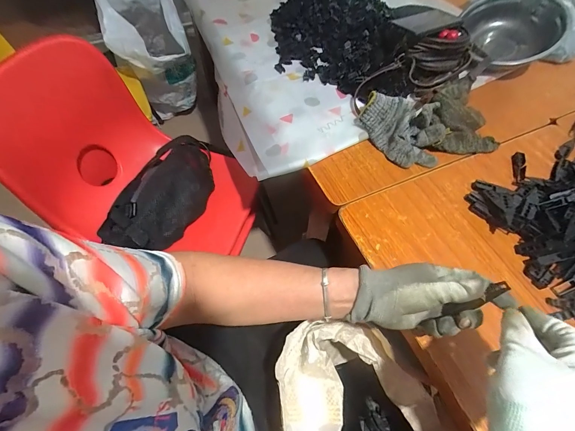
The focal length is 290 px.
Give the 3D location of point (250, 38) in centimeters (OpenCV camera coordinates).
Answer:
(-9.1, -42.7, 70.7)

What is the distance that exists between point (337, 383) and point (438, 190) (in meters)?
0.345

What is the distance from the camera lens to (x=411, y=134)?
1.762ft

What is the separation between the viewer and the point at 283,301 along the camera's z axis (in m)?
0.335

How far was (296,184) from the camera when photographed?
0.939 metres

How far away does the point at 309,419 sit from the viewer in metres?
0.414

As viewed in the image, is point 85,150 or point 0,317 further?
point 85,150

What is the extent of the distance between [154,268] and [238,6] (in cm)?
78.8

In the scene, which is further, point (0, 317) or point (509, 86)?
point (509, 86)

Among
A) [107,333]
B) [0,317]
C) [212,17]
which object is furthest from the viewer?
[212,17]

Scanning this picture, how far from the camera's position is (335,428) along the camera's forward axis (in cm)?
40.7

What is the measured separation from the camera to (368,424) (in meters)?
0.531

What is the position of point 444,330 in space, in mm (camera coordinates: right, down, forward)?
(171, 125, 319)

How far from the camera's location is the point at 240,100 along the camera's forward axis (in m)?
0.651

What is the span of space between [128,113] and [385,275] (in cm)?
60.0

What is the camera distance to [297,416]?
0.406 m

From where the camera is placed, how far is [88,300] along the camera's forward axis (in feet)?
0.670

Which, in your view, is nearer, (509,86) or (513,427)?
(513,427)

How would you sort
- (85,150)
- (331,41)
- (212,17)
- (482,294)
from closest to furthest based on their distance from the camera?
1. (482,294)
2. (85,150)
3. (331,41)
4. (212,17)

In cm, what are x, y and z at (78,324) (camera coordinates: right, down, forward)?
(-13.5, 7.1, 18.9)

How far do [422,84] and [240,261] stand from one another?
0.529 m

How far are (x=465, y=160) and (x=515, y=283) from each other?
22.3 centimetres

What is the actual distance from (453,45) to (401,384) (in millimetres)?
622
